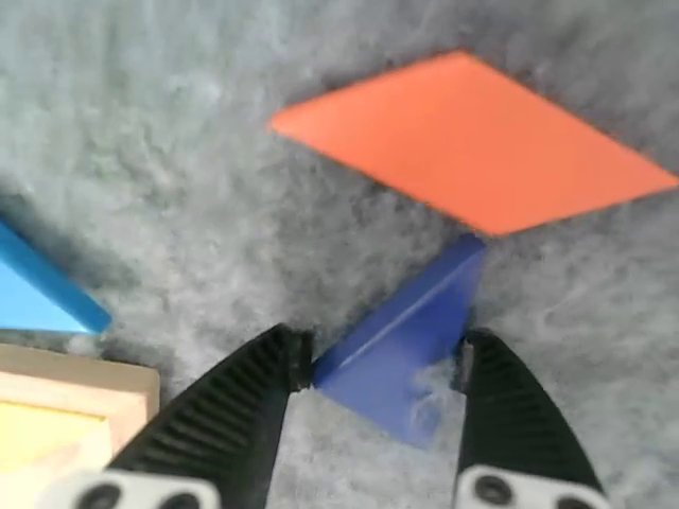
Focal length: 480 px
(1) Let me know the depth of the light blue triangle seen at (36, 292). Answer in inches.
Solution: Approximately 3.8 inches.
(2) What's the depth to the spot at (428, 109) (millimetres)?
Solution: Approximately 79 millimetres.
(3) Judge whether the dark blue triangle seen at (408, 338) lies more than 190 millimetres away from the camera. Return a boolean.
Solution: false
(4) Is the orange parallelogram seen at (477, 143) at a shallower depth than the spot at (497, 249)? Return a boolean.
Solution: true
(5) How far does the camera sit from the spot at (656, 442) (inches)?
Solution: It's 5.2 inches away.
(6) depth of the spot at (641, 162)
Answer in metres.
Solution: Roughly 0.083 metres from the viewpoint.
